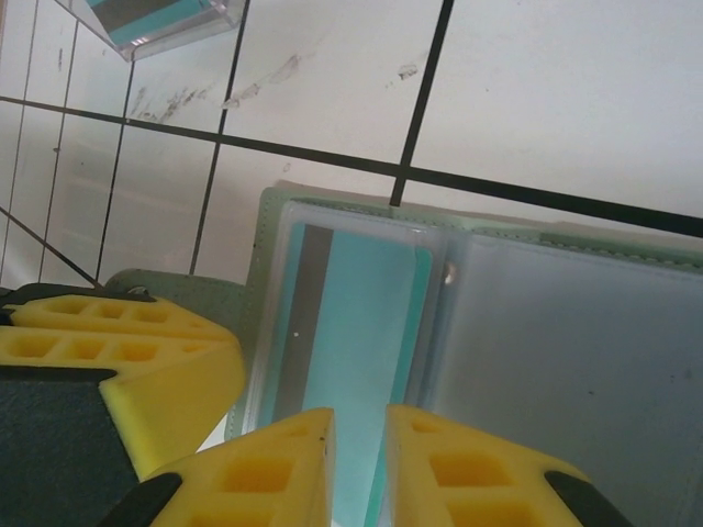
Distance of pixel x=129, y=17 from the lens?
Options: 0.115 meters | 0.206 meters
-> 0.206 meters
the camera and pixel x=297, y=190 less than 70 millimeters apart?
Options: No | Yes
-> No
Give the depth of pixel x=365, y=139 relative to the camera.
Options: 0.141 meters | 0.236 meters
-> 0.141 meters
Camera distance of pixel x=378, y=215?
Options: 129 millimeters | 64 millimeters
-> 129 millimeters
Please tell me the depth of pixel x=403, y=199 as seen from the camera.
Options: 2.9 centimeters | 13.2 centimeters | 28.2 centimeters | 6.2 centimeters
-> 13.2 centimeters
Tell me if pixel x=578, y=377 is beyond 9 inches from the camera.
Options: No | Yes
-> No
